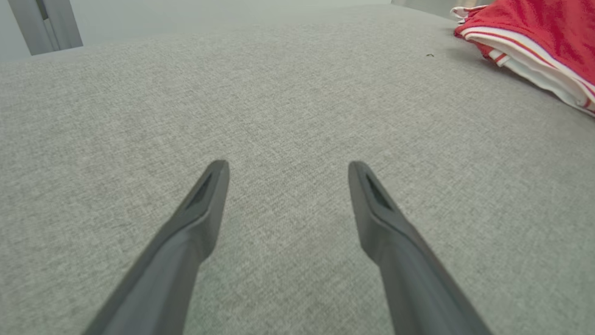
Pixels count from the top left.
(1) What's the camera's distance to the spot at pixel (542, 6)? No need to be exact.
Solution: 30 cm
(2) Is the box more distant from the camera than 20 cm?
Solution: The camera can't see the box from here.
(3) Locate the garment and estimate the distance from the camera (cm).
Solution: (578, 25), 29 cm
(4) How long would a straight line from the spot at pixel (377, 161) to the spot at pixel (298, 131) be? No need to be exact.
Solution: 5 cm
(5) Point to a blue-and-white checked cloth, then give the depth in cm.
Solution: There isn't a blue-and-white checked cloth in this view.
